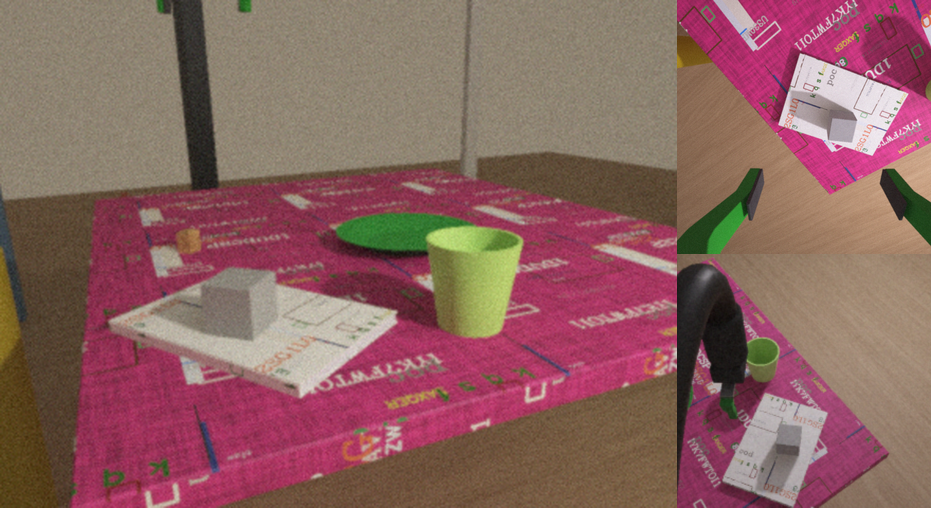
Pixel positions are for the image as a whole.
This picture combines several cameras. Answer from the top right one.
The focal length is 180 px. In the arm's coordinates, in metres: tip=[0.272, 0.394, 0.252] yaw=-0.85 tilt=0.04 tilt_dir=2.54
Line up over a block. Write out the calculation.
Block: pixel (841, 126)
Where the gripper would land: (818, 85)
Gap right in the picture ≈ 0.048 m
Gap up in the picture ≈ -0.068 m
Picture right, in the arm's axes = (cos(yaw), sin(yaw)) = (cos(-0.85), sin(-0.85)) = (0.660, -0.751)
Picture up, in the arm's axes = (-sin(yaw), cos(yaw)) = (0.751, 0.660)
Move = gap right · picture right + gap up · picture up = 0.048 · (0.660, -0.751) + (-0.068) · (0.751, 0.660) = (-0.019, -0.081) m
New position = tip + move = (0.272, 0.394) + (-0.019, -0.081) = (0.253, 0.313) m
Distance to move = √((-0.019)² + (-0.081)²) = 0.083 m
Lined up before the move (within 0.02 m)? 0.083 ≥ 0.02, so no
